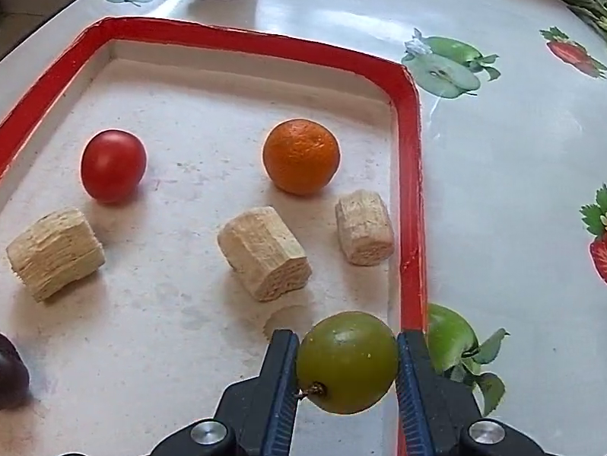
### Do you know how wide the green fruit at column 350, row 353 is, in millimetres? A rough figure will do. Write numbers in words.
Twenty-five millimetres.

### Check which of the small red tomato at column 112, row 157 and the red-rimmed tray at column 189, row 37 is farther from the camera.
The red-rimmed tray.

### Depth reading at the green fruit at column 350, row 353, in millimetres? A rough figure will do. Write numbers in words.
One hundred nine millimetres.

